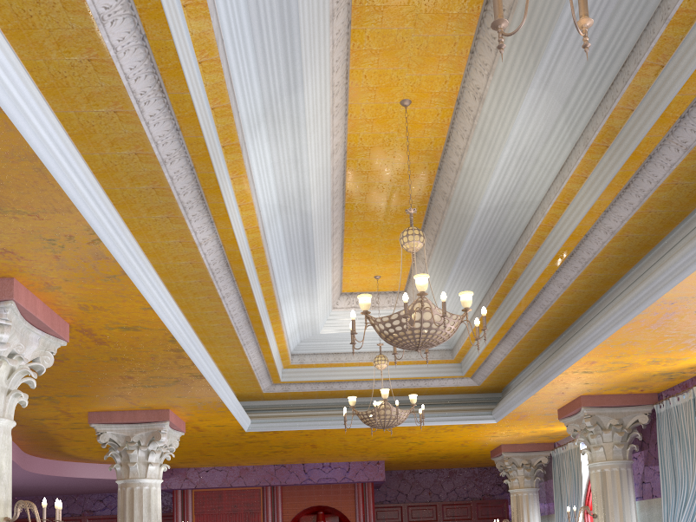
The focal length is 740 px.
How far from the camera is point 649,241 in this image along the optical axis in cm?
642

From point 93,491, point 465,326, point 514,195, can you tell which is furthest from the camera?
point 93,491

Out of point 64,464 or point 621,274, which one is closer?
point 621,274

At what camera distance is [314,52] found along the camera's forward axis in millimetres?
5346

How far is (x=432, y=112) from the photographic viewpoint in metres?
6.72

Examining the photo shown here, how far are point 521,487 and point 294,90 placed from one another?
10.9m

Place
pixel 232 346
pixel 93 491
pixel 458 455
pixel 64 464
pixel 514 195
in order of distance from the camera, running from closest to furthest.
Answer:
pixel 514 195
pixel 232 346
pixel 64 464
pixel 458 455
pixel 93 491

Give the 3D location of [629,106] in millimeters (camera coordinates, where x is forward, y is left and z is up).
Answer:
(5136, -1814, 960)

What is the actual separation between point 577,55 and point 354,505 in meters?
12.7

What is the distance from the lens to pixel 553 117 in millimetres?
5864

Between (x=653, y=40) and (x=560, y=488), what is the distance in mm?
10545

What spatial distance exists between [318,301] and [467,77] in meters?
4.08

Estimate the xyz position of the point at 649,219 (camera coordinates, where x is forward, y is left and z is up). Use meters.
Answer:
(6.02, -2.36, 0.31)

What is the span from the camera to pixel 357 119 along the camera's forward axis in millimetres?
6774

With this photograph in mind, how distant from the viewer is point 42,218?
436cm

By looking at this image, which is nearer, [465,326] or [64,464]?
[465,326]

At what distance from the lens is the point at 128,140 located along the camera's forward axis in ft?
15.5

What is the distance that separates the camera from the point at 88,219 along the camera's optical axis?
4412 mm

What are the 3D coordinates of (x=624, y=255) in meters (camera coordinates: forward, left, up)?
(6.69, -2.43, 0.04)

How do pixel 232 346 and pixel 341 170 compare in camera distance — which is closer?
pixel 341 170

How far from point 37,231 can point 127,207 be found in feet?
3.49

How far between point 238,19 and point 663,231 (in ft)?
12.1

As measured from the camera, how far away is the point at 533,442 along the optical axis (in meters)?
14.1
